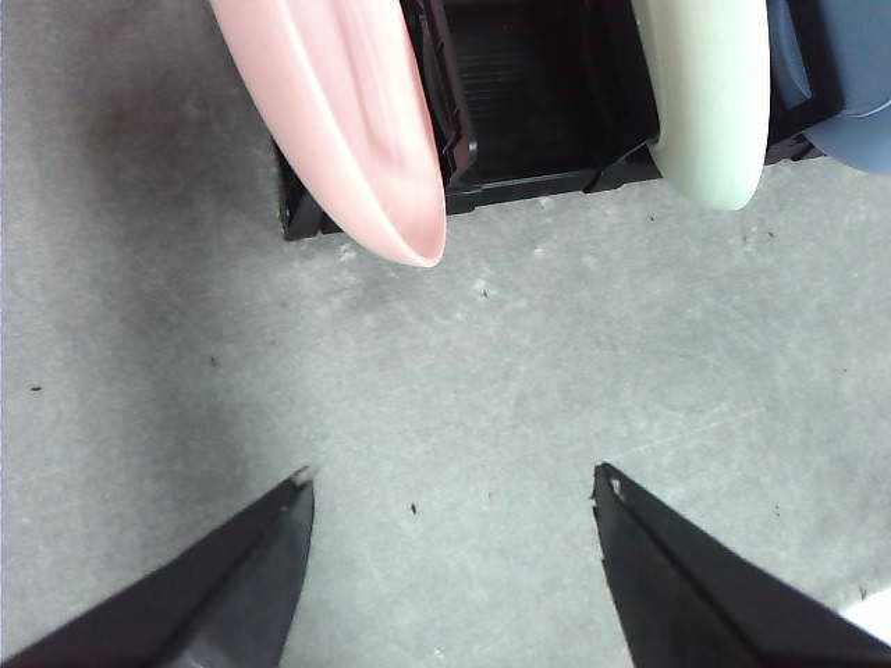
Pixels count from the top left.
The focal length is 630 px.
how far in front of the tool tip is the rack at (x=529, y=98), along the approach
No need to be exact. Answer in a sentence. For the fingertips to be even with the rack at (x=529, y=98), the arm must advance 29 cm.
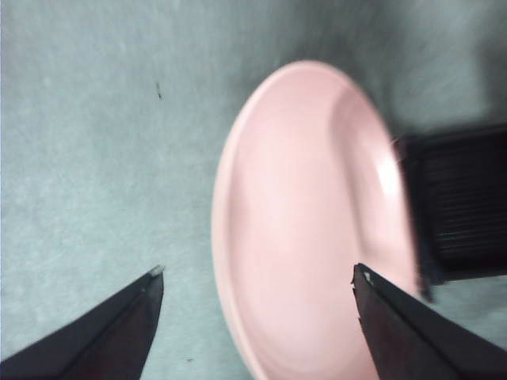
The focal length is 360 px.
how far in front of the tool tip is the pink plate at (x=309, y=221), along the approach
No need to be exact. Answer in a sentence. For the fingertips to be even with the pink plate at (x=309, y=221), the arm must advance 13 cm.
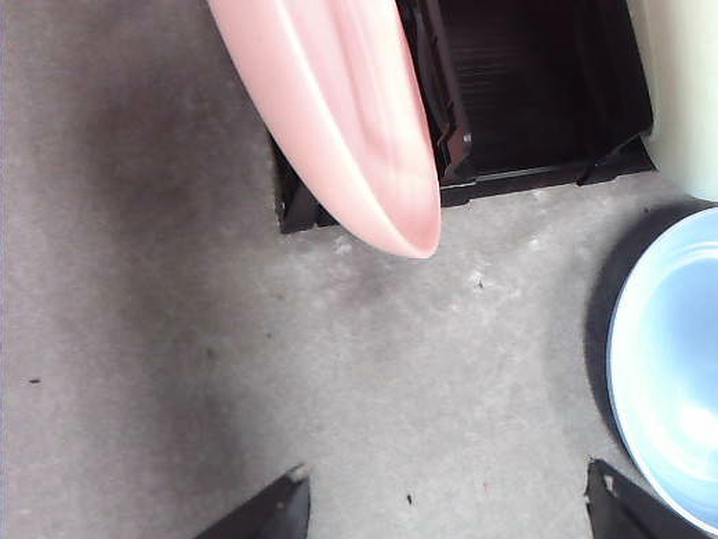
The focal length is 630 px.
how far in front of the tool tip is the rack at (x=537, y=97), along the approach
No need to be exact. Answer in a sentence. For the fingertips to be even with the rack, the arm must advance 29 cm.
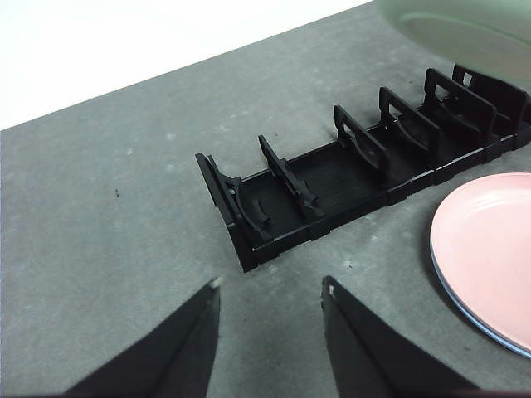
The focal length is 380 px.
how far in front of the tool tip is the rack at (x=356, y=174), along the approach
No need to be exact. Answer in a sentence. For the fingertips to be even with the rack, the arm must advance 33 cm.
